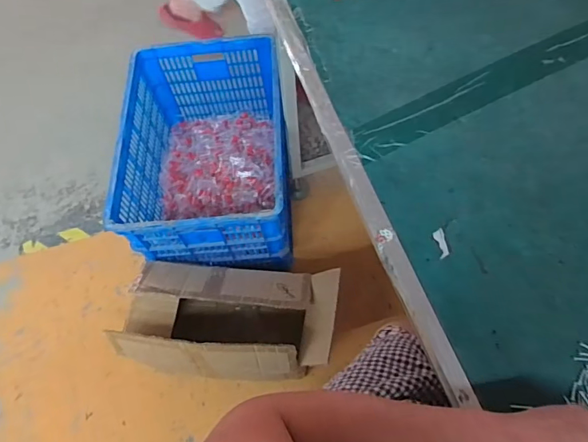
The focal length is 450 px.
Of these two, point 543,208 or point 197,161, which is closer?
point 543,208

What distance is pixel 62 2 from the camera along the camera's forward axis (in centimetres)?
221.0

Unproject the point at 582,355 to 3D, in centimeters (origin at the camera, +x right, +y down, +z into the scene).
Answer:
(30.2, 14.1, 46.9)

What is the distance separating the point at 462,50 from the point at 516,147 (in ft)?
0.607

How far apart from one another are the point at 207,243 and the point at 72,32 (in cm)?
154.6

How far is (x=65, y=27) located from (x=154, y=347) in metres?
1.796

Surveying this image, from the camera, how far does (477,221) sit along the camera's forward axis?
542 mm

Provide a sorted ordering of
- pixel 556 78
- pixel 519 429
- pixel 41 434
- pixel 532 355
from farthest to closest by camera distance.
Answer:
pixel 41 434 > pixel 556 78 > pixel 532 355 > pixel 519 429

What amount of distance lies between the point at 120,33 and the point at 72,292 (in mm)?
1288

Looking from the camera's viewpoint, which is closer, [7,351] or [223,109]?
[7,351]

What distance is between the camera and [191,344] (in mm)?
1007

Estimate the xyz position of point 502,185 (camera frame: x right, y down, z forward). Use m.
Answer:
(0.266, -0.045, 0.571)

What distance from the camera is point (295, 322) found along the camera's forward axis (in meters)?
1.266

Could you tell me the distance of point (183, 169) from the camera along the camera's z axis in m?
1.462

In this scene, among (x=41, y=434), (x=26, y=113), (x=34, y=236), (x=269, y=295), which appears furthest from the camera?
(x=26, y=113)

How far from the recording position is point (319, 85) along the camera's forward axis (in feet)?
2.184

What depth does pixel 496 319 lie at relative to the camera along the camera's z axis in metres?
0.498

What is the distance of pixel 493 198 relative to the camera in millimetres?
557

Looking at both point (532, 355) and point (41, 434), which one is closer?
point (532, 355)

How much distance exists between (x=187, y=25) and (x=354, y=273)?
129.3 cm

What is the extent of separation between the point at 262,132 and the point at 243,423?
131.4 centimetres

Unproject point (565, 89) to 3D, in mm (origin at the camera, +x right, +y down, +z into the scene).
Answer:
(391, -189, 644)

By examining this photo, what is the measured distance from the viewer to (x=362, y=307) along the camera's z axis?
129.5 cm
